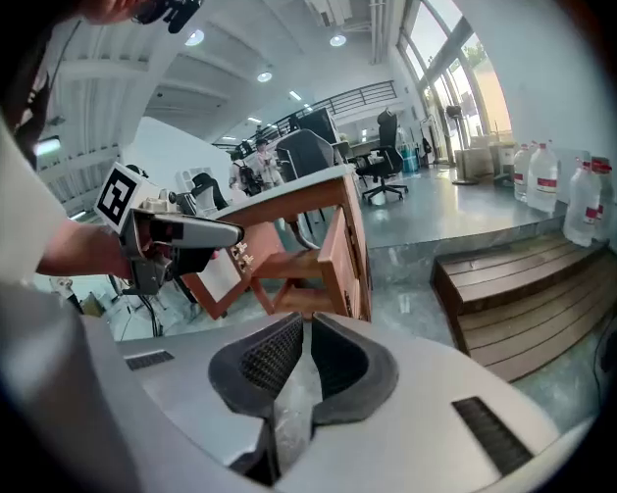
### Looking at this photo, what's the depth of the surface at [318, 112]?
1289 mm

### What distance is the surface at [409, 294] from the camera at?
821 mm

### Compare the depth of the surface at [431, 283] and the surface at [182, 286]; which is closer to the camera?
the surface at [431, 283]

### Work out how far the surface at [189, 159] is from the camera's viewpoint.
2974 mm

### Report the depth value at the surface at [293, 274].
650 mm

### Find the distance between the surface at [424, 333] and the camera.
585 mm

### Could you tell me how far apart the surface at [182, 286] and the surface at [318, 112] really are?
2362 mm

